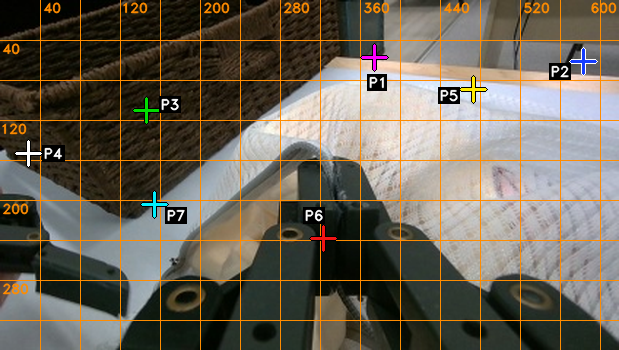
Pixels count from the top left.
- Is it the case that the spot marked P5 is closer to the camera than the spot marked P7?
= No.
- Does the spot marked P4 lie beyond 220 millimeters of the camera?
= Yes.
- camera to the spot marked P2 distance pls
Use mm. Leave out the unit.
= 1590
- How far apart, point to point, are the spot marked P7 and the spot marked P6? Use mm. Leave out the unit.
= 248
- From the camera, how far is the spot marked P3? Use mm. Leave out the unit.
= 254
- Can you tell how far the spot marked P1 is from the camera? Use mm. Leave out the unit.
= 1891
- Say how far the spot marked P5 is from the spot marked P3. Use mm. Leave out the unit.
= 326
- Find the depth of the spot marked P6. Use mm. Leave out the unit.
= 81
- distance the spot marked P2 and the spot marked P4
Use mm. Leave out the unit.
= 2167
